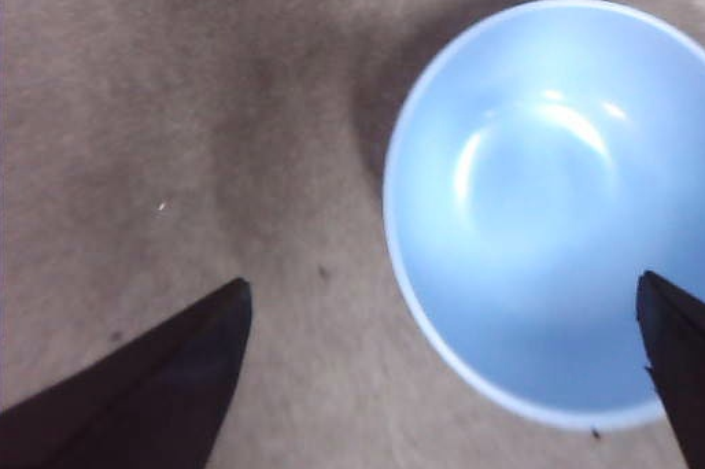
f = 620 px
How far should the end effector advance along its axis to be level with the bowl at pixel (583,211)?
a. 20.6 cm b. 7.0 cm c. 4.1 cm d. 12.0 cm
d
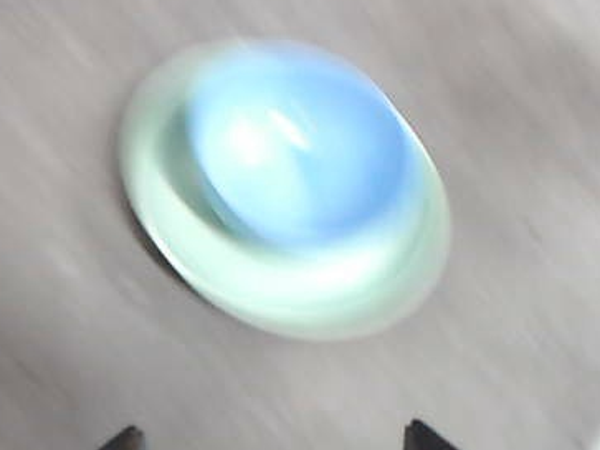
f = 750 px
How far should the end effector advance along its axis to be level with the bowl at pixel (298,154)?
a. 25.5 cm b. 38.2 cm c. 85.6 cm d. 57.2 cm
b
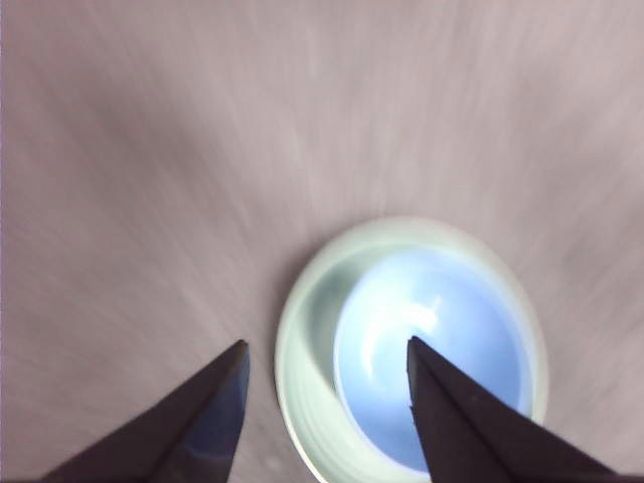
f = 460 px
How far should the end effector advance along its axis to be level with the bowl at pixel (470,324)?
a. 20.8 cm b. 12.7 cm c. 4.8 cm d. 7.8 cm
a
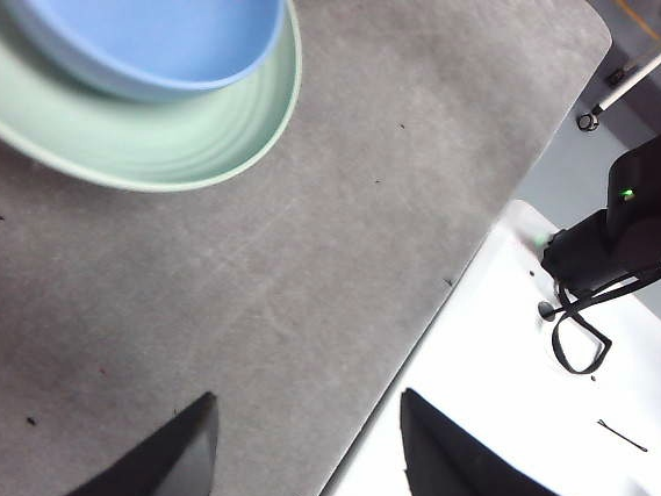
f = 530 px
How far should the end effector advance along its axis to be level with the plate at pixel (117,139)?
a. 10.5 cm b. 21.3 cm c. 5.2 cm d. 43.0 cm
b
